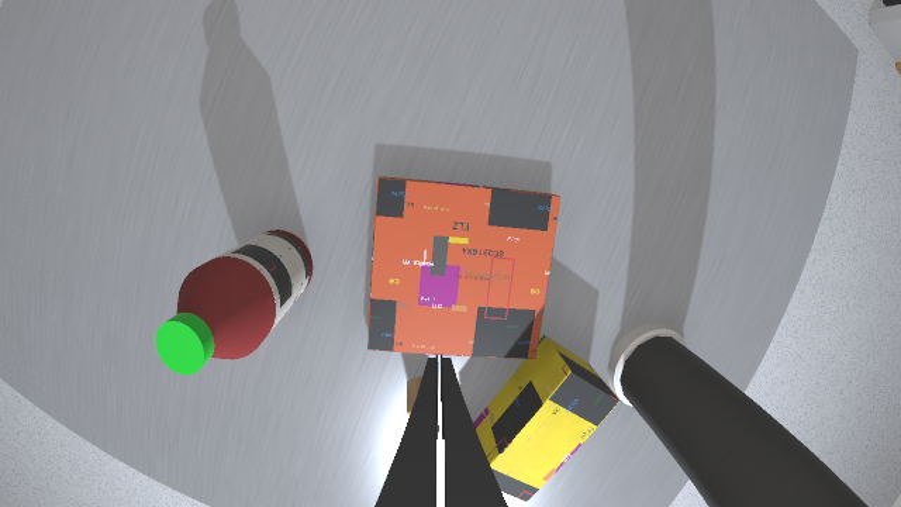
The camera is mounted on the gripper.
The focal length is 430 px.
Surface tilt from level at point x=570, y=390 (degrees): 0
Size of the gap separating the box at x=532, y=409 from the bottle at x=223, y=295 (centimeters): 20.6
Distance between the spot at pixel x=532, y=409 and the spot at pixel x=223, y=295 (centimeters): 25.0
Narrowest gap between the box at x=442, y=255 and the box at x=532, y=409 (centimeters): 0.4
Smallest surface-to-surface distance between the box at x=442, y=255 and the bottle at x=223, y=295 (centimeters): 5.4
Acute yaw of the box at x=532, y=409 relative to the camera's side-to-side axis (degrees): 55
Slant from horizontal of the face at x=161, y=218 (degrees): 0
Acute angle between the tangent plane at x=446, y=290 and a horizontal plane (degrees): 0
